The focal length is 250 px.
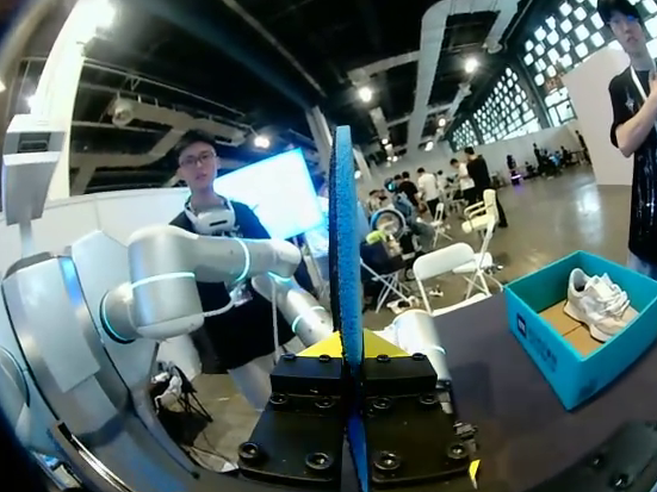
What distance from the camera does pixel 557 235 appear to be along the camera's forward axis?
7.870 ft

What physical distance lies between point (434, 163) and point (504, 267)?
4889mm

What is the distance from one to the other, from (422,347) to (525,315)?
0.859ft

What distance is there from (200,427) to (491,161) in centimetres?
853.6

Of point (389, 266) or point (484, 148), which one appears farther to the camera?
point (484, 148)

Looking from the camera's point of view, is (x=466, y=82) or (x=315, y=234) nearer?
(x=315, y=234)

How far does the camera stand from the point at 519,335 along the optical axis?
1.555 feet

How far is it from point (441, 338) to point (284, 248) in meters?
0.548

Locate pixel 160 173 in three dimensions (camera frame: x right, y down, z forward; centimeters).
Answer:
(-381.7, -156.1, 454.0)

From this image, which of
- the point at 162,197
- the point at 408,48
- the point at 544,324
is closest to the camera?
the point at 544,324

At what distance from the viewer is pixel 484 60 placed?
423.8 centimetres

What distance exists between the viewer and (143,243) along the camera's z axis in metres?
0.327

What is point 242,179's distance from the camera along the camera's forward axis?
1.820 metres

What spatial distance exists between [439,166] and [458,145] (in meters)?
0.971

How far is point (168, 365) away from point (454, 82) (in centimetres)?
828.5

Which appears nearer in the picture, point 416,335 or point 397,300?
point 416,335

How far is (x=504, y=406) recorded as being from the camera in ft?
1.089

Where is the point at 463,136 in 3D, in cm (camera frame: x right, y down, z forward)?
(400.2, -332.8, 626.2)

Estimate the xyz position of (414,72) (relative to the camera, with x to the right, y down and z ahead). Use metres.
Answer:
(1.989, -4.274, 4.800)

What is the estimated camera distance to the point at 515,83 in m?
4.318

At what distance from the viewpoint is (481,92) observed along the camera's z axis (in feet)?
17.980

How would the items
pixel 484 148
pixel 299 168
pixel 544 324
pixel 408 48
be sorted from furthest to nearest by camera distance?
1. pixel 484 148
2. pixel 408 48
3. pixel 299 168
4. pixel 544 324

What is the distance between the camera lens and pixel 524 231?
10.333 ft
